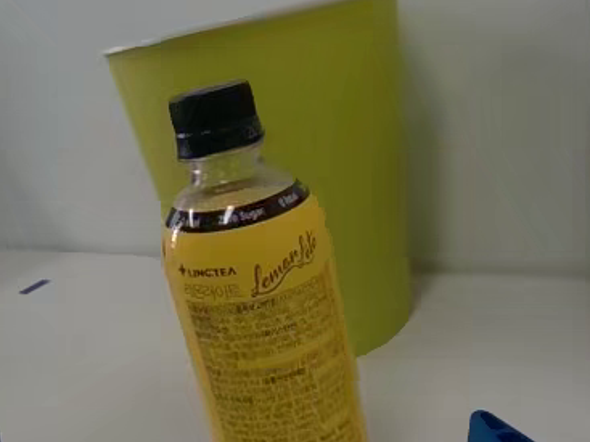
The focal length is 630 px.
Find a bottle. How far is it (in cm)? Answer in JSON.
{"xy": [249, 272], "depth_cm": 21.1}
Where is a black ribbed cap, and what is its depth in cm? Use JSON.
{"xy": [221, 118], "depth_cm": 21.2}
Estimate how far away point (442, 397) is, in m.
0.368
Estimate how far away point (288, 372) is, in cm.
22.4
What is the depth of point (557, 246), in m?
0.467
